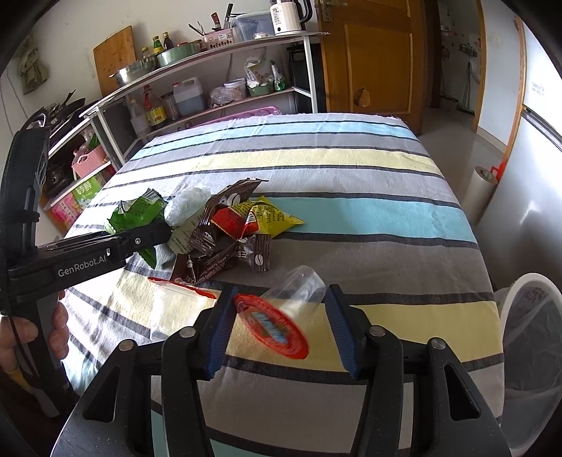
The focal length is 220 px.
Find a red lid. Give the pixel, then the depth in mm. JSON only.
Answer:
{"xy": [278, 316], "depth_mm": 103}

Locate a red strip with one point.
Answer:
[185, 286]

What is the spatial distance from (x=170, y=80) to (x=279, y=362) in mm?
1408

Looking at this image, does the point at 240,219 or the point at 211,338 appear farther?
the point at 240,219

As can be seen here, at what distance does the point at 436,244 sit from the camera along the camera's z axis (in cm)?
14.3

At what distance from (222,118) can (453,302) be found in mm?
1228

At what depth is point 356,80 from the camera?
3.027 ft

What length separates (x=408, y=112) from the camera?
1116 millimetres

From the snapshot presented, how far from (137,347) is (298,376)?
85 mm

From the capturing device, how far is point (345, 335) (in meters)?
0.079

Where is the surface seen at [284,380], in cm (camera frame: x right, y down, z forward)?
(0.3, 8.2, 10.4)

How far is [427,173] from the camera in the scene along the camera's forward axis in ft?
0.666

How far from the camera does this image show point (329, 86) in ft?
3.088

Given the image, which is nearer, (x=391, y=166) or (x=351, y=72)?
(x=391, y=166)

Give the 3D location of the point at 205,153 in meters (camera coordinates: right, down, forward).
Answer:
(-0.117, -0.131, 0.310)

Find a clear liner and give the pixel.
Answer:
(534, 338)

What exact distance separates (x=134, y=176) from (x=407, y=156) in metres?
0.443

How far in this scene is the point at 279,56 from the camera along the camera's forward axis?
3.204 feet

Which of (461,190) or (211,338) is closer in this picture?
(211,338)

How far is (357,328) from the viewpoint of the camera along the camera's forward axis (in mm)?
78
